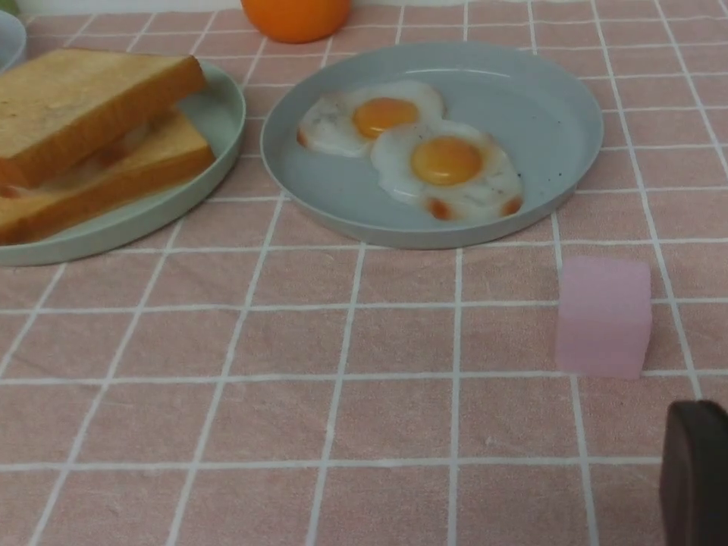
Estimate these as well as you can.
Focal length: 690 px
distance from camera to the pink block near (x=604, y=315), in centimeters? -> 26.2 centimeters.
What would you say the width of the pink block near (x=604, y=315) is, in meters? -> 0.036 meters.
